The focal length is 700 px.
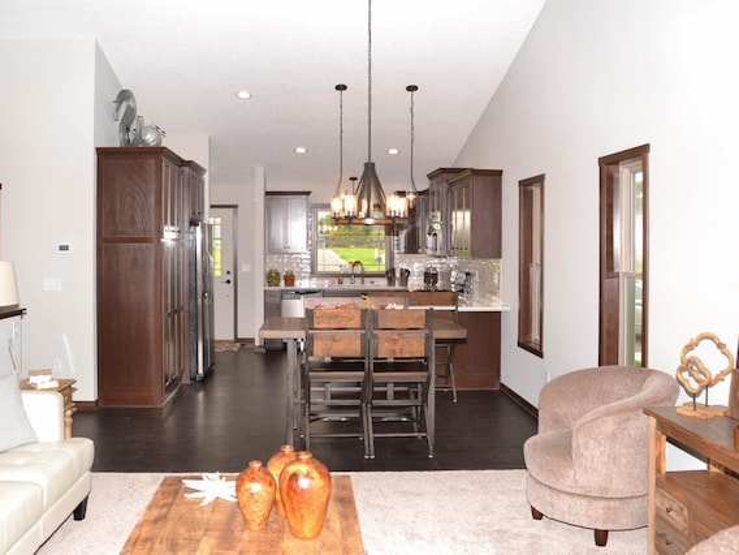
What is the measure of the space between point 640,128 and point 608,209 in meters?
0.66

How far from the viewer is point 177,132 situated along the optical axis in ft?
28.1

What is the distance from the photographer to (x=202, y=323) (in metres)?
7.95

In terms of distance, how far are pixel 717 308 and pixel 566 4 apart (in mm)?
3039

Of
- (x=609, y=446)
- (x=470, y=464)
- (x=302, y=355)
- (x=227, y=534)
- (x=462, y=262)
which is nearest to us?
(x=227, y=534)

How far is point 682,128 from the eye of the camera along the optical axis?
3706 mm

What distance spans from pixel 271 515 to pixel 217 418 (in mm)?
3393

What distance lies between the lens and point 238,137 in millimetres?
8863

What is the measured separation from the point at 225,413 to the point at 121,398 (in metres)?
0.98

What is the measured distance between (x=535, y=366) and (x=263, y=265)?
533cm

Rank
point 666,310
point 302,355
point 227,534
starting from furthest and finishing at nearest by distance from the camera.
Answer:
point 302,355 > point 666,310 > point 227,534

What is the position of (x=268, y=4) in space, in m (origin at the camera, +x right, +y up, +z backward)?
(-0.85, 2.31, -5.93)

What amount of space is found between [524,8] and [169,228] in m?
3.75

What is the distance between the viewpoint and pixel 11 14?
584 cm

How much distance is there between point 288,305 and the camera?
10.2 metres

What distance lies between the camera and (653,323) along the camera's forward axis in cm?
406

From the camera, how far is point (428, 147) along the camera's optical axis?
9272mm

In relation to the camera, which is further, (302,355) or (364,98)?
(364,98)

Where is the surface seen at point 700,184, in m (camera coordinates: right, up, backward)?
(1.66, 0.47, -3.53)

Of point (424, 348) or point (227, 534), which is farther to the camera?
point (424, 348)

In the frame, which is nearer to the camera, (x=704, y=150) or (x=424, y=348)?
(x=704, y=150)

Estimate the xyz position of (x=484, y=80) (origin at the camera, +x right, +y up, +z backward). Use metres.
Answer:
(1.19, 2.03, -7.24)

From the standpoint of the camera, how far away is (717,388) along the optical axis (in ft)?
11.0
